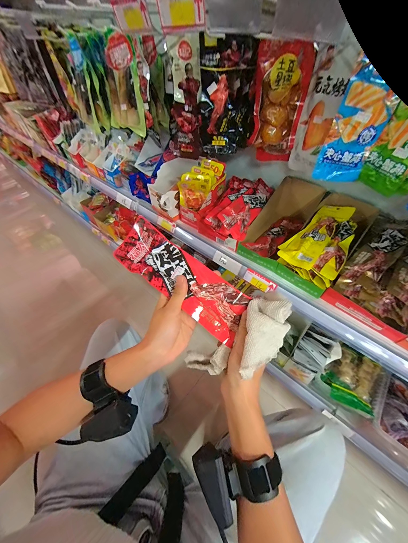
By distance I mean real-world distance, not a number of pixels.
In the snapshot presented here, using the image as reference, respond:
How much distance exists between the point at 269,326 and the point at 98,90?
768 millimetres

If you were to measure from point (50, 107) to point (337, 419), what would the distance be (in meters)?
1.793

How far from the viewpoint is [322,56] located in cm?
39.0

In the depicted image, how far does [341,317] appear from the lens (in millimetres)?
478

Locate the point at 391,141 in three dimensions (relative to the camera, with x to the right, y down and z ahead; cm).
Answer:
(30.8, -21.3, 33.7)

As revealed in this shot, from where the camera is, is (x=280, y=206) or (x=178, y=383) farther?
(x=178, y=383)

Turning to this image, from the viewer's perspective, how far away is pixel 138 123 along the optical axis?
1.977 ft

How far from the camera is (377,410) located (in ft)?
1.793

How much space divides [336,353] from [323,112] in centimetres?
60.3

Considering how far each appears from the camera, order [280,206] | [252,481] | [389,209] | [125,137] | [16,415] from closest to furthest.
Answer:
[252,481] → [16,415] → [389,209] → [280,206] → [125,137]

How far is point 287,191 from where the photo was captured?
63.7 cm

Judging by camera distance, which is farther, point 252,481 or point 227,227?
point 227,227

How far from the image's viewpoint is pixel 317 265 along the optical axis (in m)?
0.449

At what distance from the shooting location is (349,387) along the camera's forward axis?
0.581 meters

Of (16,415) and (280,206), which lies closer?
(16,415)

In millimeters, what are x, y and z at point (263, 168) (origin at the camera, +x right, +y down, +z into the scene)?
(203, -352, 703)

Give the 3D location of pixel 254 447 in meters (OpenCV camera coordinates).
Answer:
(0.058, 0.202, 0.236)

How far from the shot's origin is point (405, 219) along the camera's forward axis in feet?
1.685

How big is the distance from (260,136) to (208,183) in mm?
179

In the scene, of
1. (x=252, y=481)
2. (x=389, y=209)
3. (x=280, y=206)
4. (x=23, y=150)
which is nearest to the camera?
(x=252, y=481)

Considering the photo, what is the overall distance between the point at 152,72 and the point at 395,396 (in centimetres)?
114.6

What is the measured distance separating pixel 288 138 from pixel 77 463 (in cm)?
80.2

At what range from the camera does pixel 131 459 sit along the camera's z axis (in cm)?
39.8
